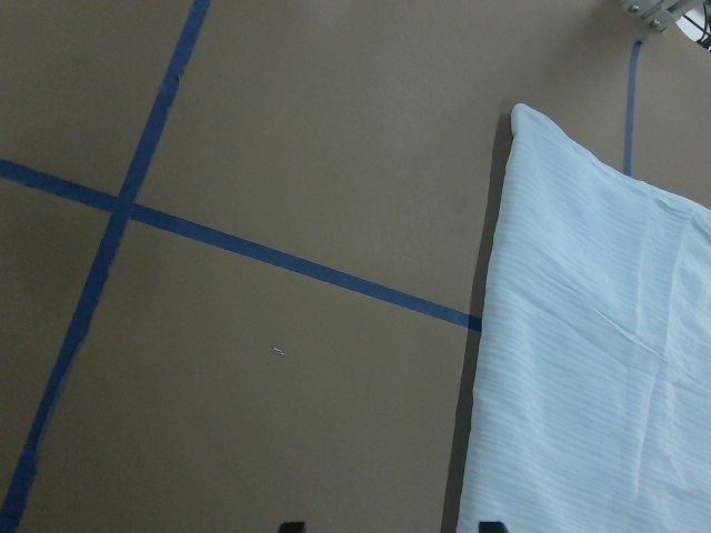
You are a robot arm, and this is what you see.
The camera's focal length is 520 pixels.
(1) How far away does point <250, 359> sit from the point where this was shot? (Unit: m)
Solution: 0.311m
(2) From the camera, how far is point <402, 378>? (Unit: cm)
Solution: 35.1cm
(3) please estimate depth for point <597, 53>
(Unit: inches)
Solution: 20.0in
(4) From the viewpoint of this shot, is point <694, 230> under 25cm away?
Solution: nope
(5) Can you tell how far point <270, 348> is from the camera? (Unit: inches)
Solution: 12.5in
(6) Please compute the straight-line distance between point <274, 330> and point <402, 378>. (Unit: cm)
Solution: 9.4cm
